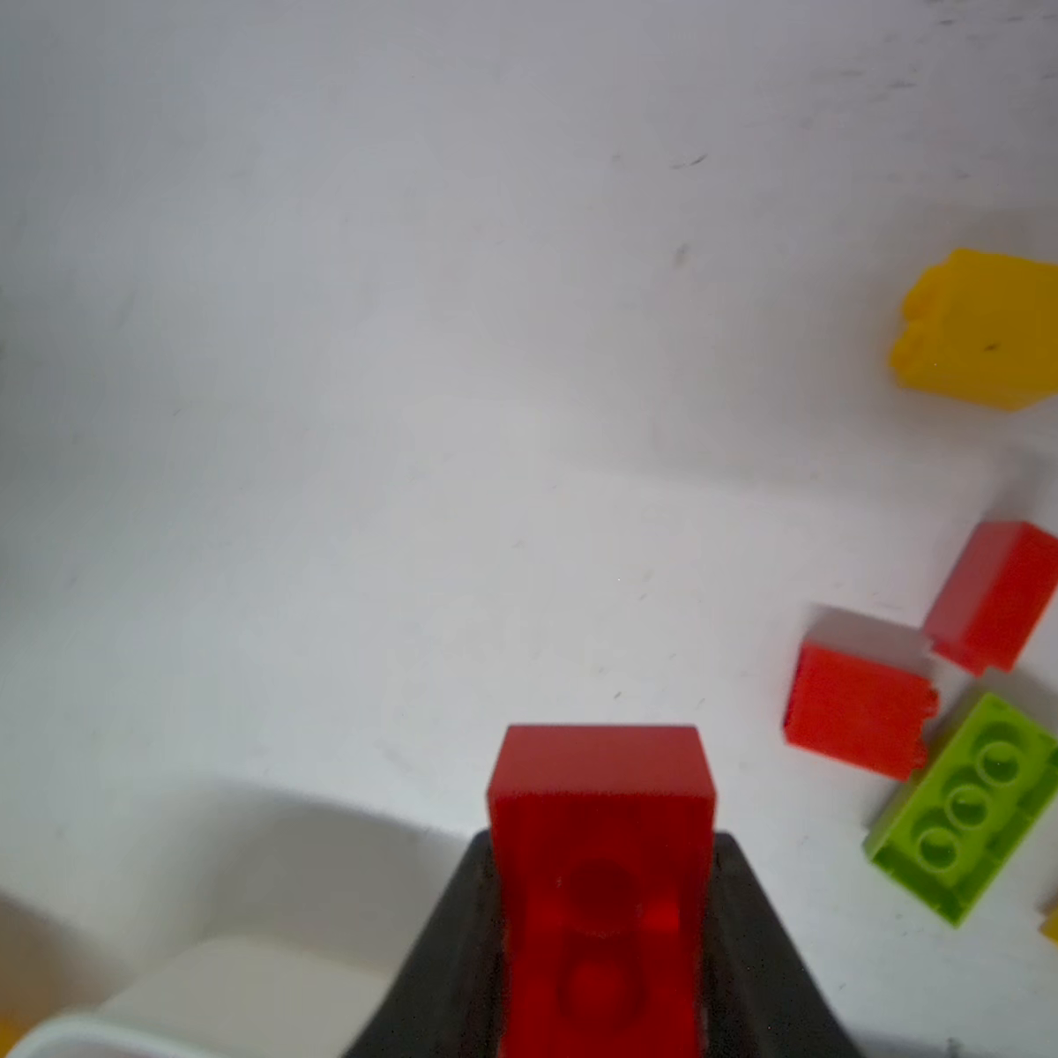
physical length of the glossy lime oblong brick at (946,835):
6.3cm
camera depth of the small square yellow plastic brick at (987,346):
16.9cm
